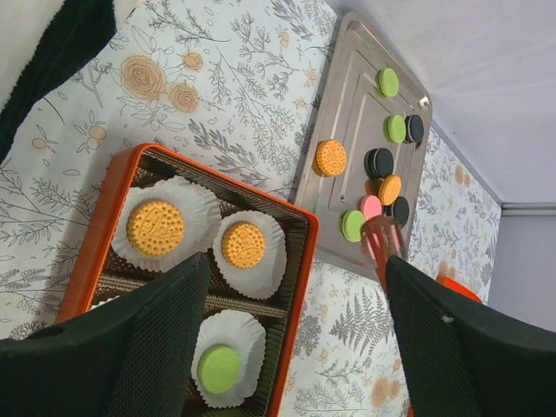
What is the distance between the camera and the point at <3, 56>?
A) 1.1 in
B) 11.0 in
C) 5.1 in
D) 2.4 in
C
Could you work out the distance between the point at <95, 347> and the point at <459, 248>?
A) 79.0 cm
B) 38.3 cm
A
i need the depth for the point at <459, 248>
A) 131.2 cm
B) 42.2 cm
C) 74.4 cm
C
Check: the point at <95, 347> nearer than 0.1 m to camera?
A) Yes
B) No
A
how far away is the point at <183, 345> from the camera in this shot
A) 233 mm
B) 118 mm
B
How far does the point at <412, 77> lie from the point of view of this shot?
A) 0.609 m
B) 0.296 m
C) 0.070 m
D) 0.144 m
A
